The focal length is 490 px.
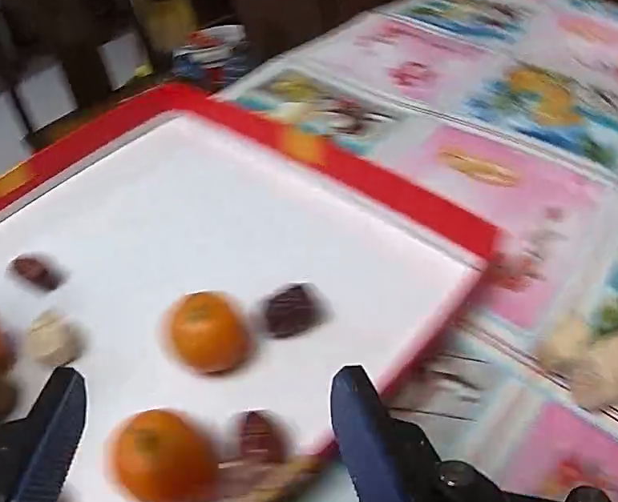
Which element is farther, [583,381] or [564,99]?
[564,99]

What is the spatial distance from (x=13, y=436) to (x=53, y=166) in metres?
0.27

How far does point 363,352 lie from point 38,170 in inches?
9.44

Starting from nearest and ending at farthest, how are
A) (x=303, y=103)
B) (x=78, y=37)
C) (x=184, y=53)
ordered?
(x=303, y=103), (x=78, y=37), (x=184, y=53)

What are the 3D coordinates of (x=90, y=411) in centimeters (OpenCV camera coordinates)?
(-8.7, 6.6, 18.0)

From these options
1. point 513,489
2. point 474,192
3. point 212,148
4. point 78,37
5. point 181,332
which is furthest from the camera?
point 78,37

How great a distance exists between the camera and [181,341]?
17.9 cm

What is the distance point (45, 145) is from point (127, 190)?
876 millimetres

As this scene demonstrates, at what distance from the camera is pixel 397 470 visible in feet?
0.27

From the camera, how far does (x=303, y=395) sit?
183 millimetres

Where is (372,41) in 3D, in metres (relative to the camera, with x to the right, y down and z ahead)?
(0.066, -0.193, 0.430)

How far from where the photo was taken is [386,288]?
218mm

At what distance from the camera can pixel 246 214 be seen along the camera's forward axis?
26.2 centimetres

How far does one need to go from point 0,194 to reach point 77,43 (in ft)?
3.06

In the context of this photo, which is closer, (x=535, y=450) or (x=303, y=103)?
(x=535, y=450)

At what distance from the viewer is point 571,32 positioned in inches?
16.91

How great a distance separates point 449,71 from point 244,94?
0.566ft

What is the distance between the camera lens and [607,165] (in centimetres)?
27.3

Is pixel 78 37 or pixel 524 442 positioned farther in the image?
pixel 78 37

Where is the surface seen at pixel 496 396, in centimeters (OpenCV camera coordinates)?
(7.5, 5.5, 17.8)

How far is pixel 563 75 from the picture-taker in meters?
0.37

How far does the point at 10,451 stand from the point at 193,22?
2227 millimetres

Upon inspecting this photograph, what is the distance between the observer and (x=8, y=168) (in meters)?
2.05
